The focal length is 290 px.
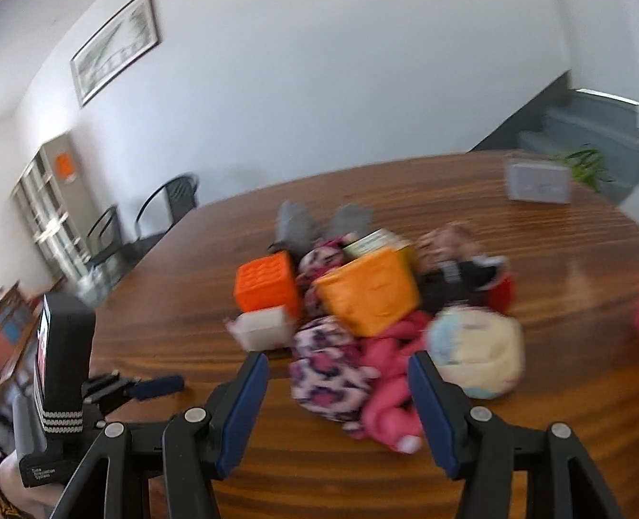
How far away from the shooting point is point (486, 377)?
0.478 ft

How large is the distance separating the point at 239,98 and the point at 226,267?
1.687 metres

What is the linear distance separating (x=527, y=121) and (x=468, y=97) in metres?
0.435

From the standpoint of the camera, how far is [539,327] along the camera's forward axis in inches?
7.42

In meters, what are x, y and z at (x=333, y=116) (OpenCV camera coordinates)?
(0.073, -0.882, 1.650)

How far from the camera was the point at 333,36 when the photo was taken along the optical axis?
53.47 inches

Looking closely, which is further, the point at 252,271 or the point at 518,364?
the point at 252,271

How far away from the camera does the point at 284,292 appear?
0.867ft

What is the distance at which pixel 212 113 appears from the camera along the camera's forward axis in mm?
1749

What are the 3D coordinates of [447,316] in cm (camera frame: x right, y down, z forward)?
(8.2, 3.6, 17.3)

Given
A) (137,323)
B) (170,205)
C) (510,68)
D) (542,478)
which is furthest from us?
(170,205)

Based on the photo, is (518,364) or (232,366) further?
(232,366)

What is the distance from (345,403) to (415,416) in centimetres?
4.4

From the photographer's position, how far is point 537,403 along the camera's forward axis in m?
0.139

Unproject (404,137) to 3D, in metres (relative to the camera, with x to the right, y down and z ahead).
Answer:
(0.507, -0.755, 1.639)

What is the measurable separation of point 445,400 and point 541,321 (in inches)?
7.73

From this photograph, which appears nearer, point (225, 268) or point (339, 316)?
point (339, 316)

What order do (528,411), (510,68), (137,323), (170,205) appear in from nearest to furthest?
(528,411), (137,323), (510,68), (170,205)

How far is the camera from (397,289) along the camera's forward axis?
0.215m

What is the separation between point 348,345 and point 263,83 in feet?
6.110

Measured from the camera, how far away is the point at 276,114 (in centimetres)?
169.8

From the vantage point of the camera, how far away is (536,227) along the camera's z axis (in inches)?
12.06

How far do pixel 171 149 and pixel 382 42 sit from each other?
5.412 ft
